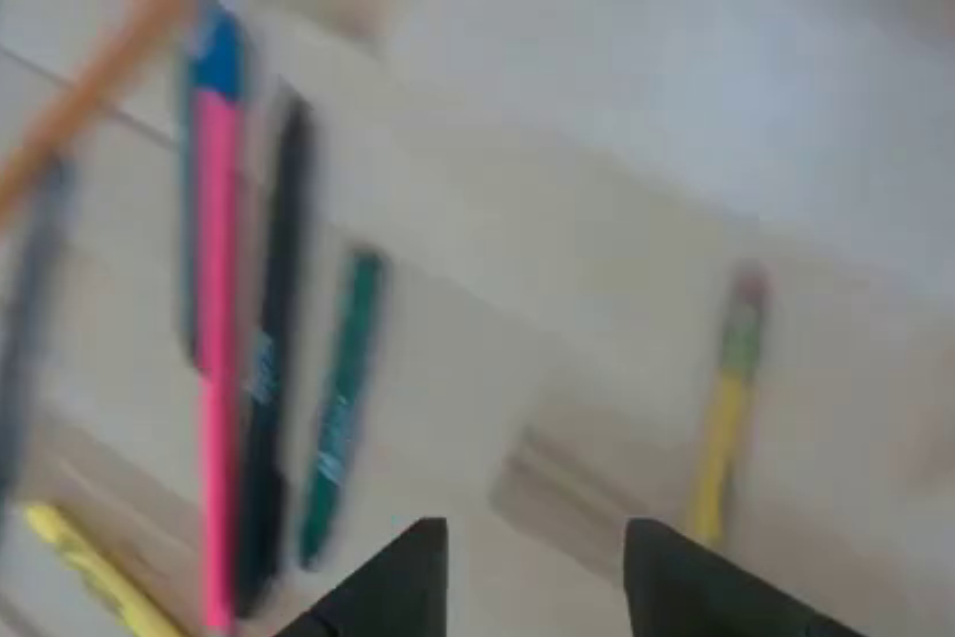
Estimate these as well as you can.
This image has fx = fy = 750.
1. distance from fingertips to the yellow pencil seen at (x=712, y=472)? Report lengths in inches.
3.0 in.
